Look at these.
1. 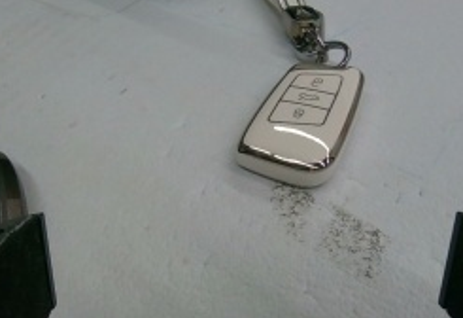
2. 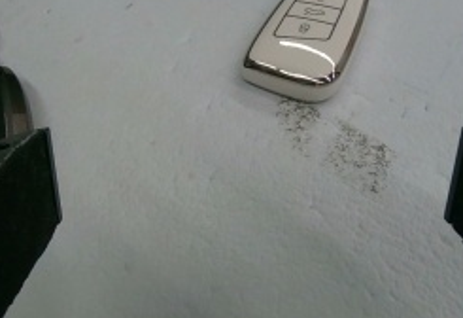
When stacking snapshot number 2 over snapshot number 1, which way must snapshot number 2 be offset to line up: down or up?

down

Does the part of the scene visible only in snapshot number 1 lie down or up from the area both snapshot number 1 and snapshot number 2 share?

up

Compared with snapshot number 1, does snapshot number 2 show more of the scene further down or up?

down

